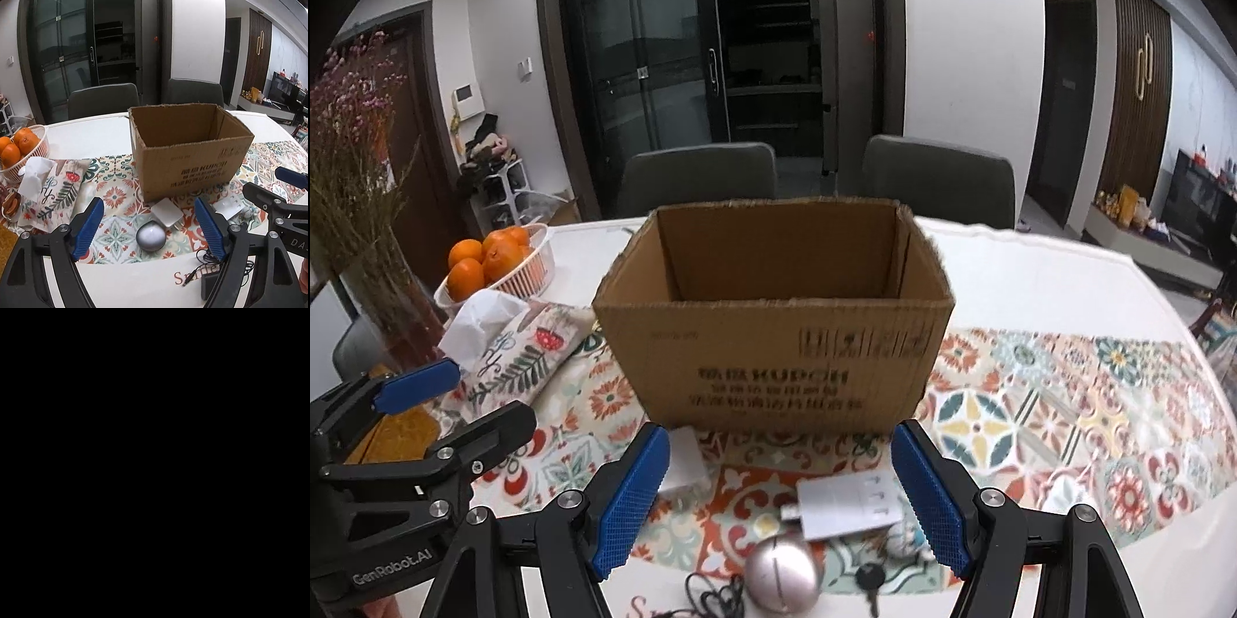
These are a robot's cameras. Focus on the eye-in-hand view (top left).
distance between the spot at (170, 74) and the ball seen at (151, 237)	144 centimetres
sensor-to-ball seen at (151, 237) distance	22 centimetres
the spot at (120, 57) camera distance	273 centimetres
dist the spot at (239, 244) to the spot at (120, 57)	357 centimetres
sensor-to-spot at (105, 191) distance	32 centimetres
